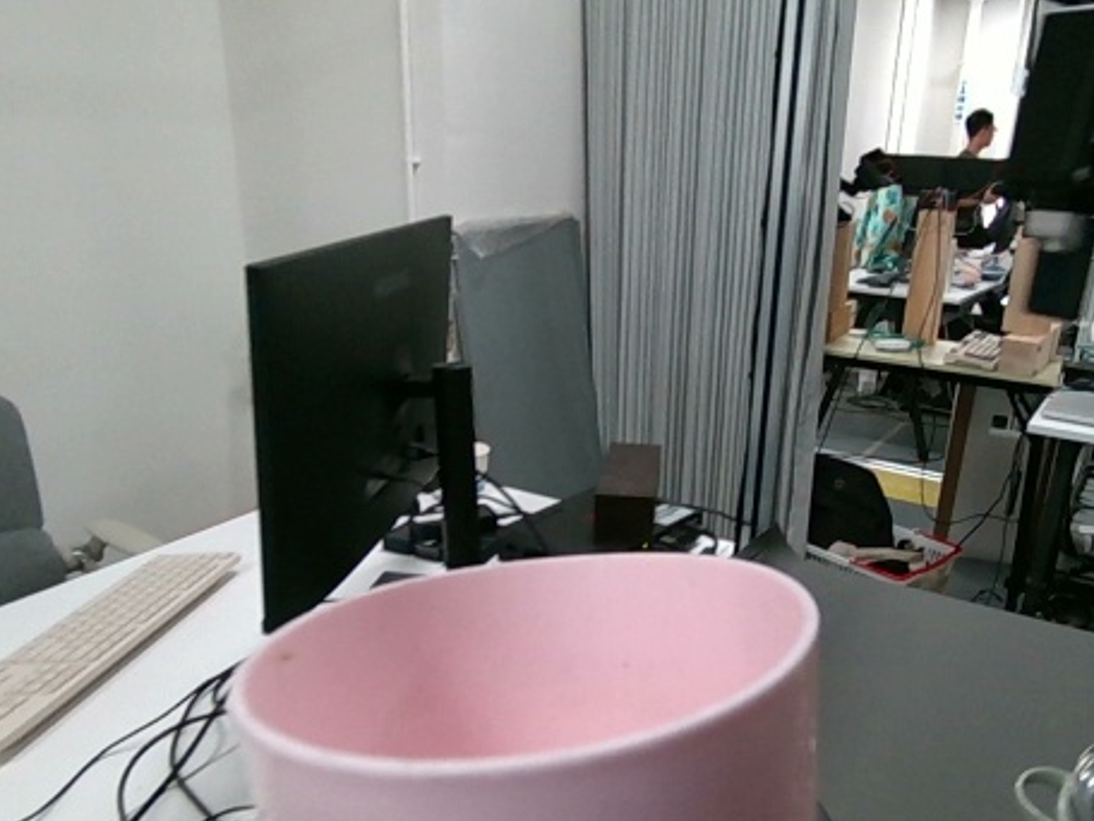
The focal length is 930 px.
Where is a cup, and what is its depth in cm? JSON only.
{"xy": [531, 776], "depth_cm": 8.4}
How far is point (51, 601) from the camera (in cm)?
115.8
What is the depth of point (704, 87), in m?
2.36
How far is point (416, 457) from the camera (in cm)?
108.5
